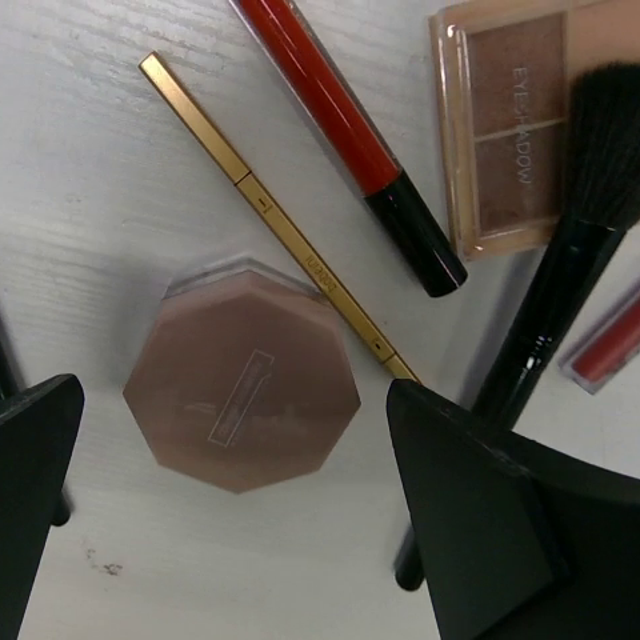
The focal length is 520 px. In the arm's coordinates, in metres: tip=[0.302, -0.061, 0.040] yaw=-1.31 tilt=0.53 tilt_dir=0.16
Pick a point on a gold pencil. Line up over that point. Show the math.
Gold pencil: at (154, 67)
Where the gripper would land: (233, 388)
Offset right in the image ≈ -0.020 m
Offset up in the image ≈ 0.085 m
Image right, in the arm's axes = (cos(yaw), sin(yaw)) = (cos(-1.31), sin(-1.31)) = (0.258, -0.966)
Image up, in the arm's axes = (-sin(yaw), cos(yaw)) = (0.966, 0.258)
Move = offset right × image right + offset up × image up = -0.020 × (0.258, -0.966) + 0.085 × (0.966, 0.258) = (0.077, 0.041) m
New position = tip + move = (0.302, -0.061) + (0.077, 0.041) = (0.379, -0.020) m
Length of the move = √(0.077² + 0.041²) = 0.087 m
Lined up before the move (within 0.02 m)? 0.087 ≥ 0.02, so no
